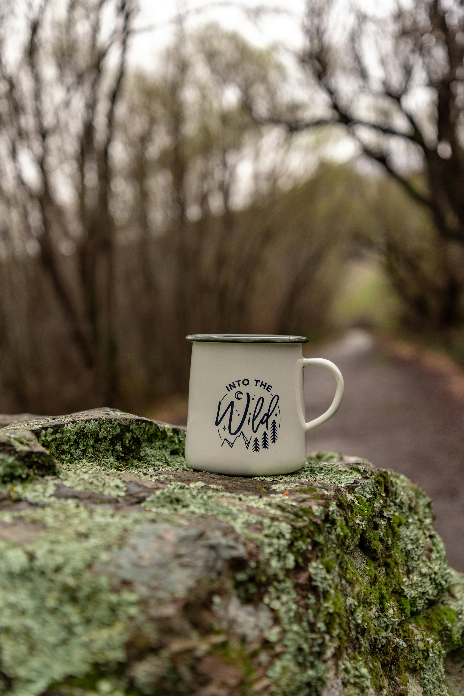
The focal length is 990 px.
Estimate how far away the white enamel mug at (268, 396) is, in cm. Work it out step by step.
Edges: (188, 398), (342, 398)
True size: about 10.4 cm
Apparent size = 342 - 188 = 154 px
Depth = focal length * true size / apparent size = 990 * 10.4 / 154 = 66.9 cm
